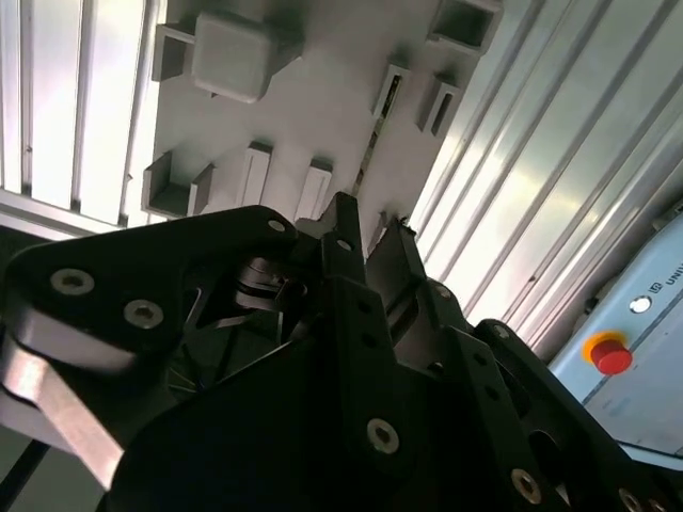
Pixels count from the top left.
Report the depth value at the point at 110,283. Give it in inches.
=> 2.8in
Find the depth of the point at 224,230. Give it in inches.
=> 3.9in
Checking: how far is the point at 674,271 from my camera right now? Give it in inches.
=> 12.9in
Estimate the camera's range to the point at 355,268. Give it in inches.
=> 4.3in
Which one is more distant from the lens: the point at 94,415 or the point at 416,132?
=> the point at 416,132
Estimate the distance that separates the point at 355,268 and the point at 224,230. Give it in inches.
=> 1.3in
Range to the point at 168,352? Give it in inches.
=> 2.6in
